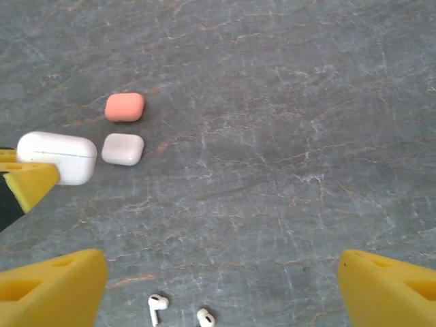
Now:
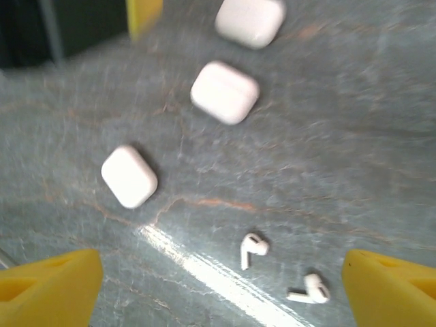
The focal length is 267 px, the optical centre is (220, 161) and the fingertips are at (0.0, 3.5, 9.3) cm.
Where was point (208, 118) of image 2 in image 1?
[110, 220]
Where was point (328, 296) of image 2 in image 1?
[212, 322]
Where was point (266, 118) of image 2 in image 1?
[148, 208]
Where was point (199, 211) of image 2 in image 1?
[116, 292]
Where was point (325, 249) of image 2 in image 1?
[207, 287]
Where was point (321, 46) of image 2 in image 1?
[171, 153]
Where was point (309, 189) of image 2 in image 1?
[186, 247]
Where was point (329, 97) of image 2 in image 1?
[183, 182]
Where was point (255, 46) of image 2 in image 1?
[131, 163]
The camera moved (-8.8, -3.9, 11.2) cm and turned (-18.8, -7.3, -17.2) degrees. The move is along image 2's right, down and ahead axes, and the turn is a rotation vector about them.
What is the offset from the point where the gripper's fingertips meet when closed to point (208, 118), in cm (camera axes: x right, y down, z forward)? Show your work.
In image 1: (110, 220)
Lens distortion: small
With the camera's turn undone = (110, 220) rotated by (18.8, 7.3, 17.2) degrees = (149, 103)
Disparity in x = 149 - 208 = -59 px
Pixels from centre = 149 - 220 = -71 px
Depth = (focal length · move right - pixels from centre · move ahead) / disparity = (267 · (-8.8) - (-71) · 11.2) / (-59) = (-2349.6 - (-795.2)) / (-59) = -1554.4 / (-59) = 26.3 cm
Right of the camera = (x - centre x) · depth / focal length = (208 - 220) · 26.3 / 267 = -1.2 cm
Down from the camera = (y - centre y) · depth / focal length = (118 - 161) · 26.3 / 267 = -4.2 cm
Offset = (right, down, depth) - fingertips = (-1.2, -4.2, 26.3) - (0.0, 3.5, 9.3) = (-1.2, -7.7, 17.0) cm
Would closing now pinch that exact spot? no
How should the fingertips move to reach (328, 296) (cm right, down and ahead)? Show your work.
In image 1: (212, 322)
Lens distortion: small
With the camera's turn undone = (212, 322) rotated by (18.8, 7.3, 17.2) degrees = (215, 216)
Disparity in x = 215 - 328 = -113 px
Pixels from centre = 215 - 220 = -5 px
Depth = (focal length · move right - pixels from centre · move ahead) / disparity = (267 · (-8.8) - (-5) · 11.2) / (-113) = (-2349.6 - (-56)) / (-113) = -2293.6 / (-113) = 20.3 cm
Right of the camera = (x - centre x) · depth / focal length = (328 - 220) · 20.3 / 267 = 8.2 cm
Down from the camera = (y - centre y) · depth / focal length = (296 - 161) · 20.3 / 267 = 10.3 cm
Offset = (right, down, depth) - fingertips = (8.2, 10.3, 20.3) - (0.0, 3.5, 9.3) = (8.2, 6.8, 11.0) cm
Would closing now pinch that exact spot? no
